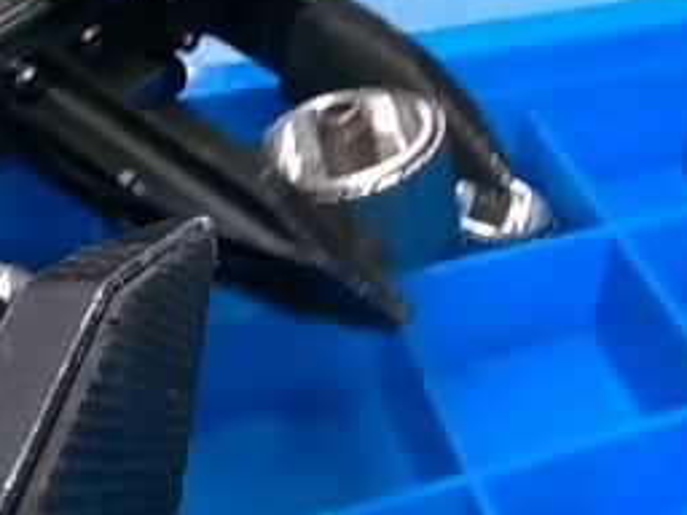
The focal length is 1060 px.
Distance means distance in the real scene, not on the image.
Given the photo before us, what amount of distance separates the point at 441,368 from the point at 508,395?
0.02 metres

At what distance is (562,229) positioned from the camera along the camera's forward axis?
0.815 feet

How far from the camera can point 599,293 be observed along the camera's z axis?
0.24m

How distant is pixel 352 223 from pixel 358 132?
0.02 m

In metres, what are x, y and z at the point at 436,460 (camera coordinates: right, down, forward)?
(0.018, 0.039, 0.207)

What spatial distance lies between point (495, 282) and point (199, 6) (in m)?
0.09

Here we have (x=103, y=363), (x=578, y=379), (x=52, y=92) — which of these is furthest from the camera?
(x=578, y=379)

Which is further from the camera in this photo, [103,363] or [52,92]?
[52,92]

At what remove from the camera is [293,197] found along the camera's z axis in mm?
177

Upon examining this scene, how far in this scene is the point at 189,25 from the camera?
0.23m

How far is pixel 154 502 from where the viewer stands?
87 mm

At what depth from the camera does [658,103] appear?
269mm

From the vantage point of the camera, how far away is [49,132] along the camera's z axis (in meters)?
0.18

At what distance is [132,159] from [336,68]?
57 millimetres

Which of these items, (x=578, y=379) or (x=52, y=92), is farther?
(x=578, y=379)

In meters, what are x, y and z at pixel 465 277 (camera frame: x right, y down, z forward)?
(0.025, 0.004, 0.218)

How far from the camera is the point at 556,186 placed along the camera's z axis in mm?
249

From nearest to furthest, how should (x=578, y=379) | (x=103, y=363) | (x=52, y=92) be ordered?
(x=103, y=363) < (x=52, y=92) < (x=578, y=379)

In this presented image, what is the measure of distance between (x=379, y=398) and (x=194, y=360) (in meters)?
0.13

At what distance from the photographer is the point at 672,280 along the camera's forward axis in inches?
9.42

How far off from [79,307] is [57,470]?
1.6 centimetres

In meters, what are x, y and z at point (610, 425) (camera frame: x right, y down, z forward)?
(0.057, 0.036, 0.228)
